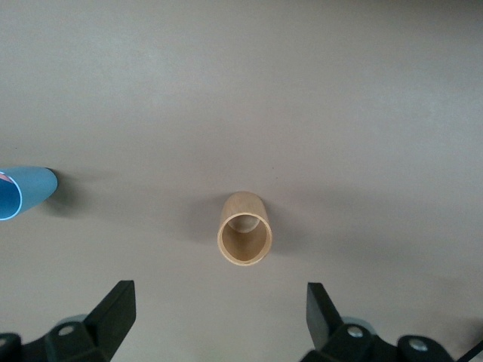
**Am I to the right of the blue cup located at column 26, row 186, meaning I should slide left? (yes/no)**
yes

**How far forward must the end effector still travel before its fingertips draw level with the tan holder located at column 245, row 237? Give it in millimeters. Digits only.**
349

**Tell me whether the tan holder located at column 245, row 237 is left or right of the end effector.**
right

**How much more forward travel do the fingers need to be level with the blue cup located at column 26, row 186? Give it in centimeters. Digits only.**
29.2

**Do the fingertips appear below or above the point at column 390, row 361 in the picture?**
above

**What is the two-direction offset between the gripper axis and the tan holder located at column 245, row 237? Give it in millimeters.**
right 18 and down 79

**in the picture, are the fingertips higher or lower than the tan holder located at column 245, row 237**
lower

